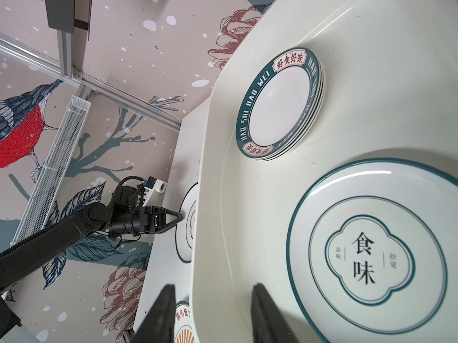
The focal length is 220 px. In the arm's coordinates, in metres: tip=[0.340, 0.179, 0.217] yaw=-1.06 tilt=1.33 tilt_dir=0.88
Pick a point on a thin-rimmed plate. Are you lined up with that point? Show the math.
Thin-rimmed plate: at (406, 259)
Spot straight below the gripper: (403, 319)
Gap right in the picture ≈ 0.021 m
Gap up in the picture ≈ 0.040 m
Picture right, in the arm's axes = (cos(yaw), sin(yaw)) = (cos(-1.06), sin(-1.06)) = (0.489, -0.872)
Picture up, in the arm's axes = (-sin(yaw), cos(yaw)) = (0.872, 0.489)
Move = gap right · picture right + gap up · picture up = 0.021 · (0.489, -0.872) + 0.040 · (0.872, 0.489) = (0.045, 0.001) m
New position = tip + move = (0.340, 0.179) + (0.045, 0.001) = (0.385, 0.180) m
Distance to move = √(0.045² + 0.001²) = 0.045 m
Lined up (within 0.02 m)? 0.045 ≥ 0.02, so no
